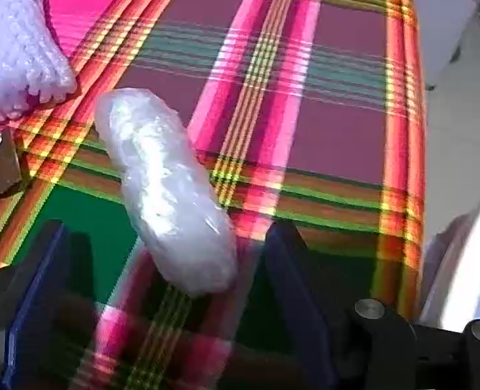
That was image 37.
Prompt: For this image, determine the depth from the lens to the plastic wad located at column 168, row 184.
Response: 11.8 cm

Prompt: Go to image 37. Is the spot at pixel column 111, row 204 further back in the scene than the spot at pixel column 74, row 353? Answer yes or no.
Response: Yes

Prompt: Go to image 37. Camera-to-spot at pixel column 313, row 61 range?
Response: 17.3 cm

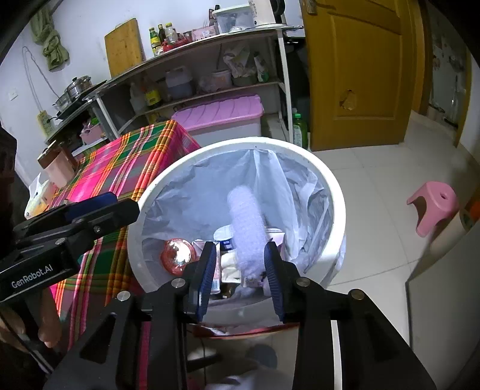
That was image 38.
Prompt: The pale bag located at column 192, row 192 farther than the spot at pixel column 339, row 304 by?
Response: 21.9 cm

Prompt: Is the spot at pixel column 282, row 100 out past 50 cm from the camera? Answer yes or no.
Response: Yes

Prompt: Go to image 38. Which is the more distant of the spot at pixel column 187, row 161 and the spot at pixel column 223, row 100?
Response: The spot at pixel column 223, row 100

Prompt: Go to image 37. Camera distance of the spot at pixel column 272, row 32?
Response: 18.1 cm

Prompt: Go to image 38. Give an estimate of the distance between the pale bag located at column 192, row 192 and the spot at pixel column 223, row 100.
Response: 92.3 cm

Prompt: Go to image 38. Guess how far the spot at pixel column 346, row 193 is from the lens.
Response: 78.6 cm

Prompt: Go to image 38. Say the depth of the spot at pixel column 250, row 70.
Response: 87.3 cm

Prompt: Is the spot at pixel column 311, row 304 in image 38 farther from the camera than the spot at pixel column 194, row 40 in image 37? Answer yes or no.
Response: No

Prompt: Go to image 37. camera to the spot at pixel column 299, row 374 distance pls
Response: 11.2 cm

